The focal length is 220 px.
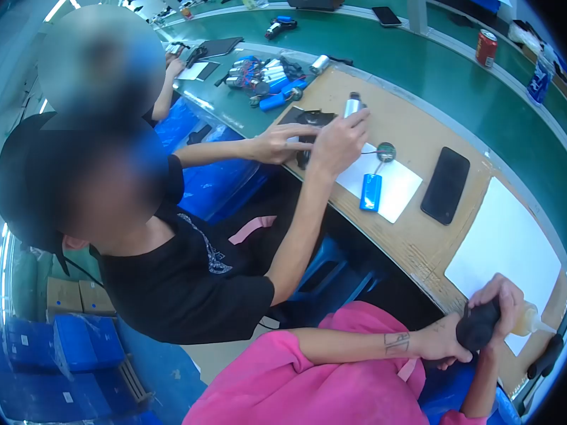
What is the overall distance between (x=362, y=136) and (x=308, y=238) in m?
0.194

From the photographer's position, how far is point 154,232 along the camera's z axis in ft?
1.093

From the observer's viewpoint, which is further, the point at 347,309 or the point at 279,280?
the point at 347,309

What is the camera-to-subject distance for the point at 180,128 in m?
0.871

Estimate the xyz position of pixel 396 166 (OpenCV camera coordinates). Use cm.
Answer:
(21.8, -8.8, 37.1)

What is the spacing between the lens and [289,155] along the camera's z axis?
1.516 ft

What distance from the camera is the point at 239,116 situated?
58.2 cm

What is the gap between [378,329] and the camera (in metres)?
0.389

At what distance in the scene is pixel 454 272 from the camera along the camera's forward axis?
28.5cm

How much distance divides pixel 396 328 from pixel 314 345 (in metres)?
0.218

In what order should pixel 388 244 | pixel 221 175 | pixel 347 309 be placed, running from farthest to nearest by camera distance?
pixel 221 175, pixel 347 309, pixel 388 244

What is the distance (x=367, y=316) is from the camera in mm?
408

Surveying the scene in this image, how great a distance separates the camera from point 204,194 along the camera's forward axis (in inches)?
29.08

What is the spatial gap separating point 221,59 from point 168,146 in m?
0.474

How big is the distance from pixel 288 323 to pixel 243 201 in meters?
0.594

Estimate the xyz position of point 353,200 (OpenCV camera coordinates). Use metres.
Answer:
(0.131, -0.021, 0.392)

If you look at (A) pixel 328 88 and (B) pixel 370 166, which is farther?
(A) pixel 328 88

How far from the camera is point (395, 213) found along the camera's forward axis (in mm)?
357

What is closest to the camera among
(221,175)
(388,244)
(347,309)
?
(388,244)

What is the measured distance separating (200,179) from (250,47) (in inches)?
22.02

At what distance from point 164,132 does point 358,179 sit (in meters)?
0.848

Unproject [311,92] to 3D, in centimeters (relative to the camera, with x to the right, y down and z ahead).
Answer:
(7.6, -30.4, 48.9)
